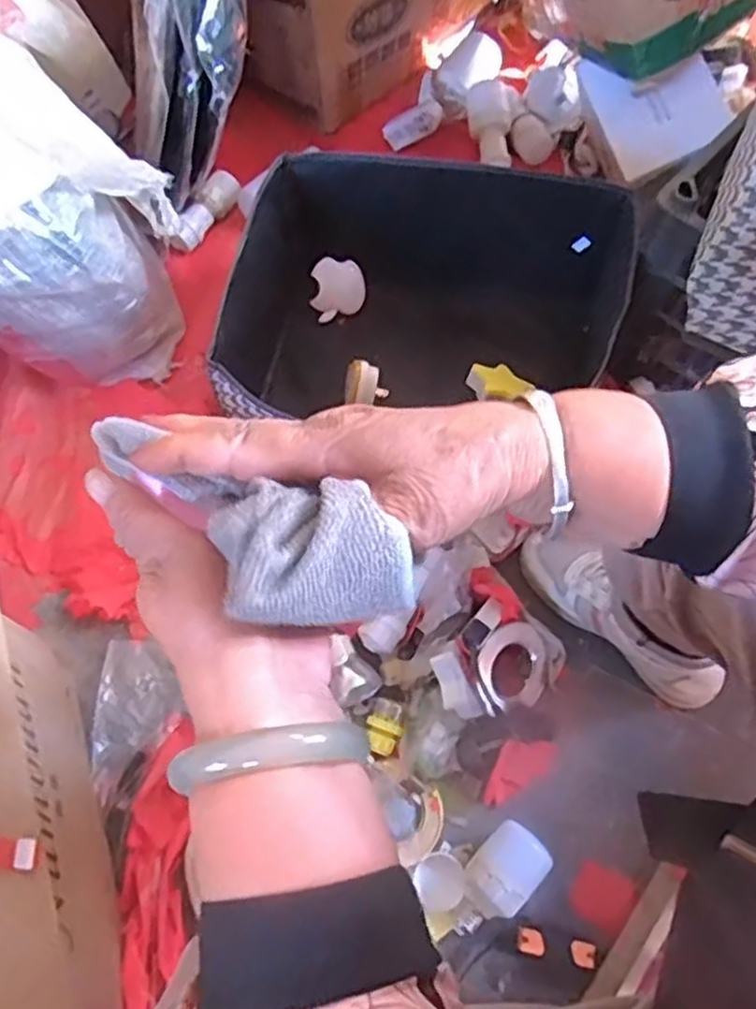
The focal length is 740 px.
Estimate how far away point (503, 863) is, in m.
0.66
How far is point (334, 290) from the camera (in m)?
0.95
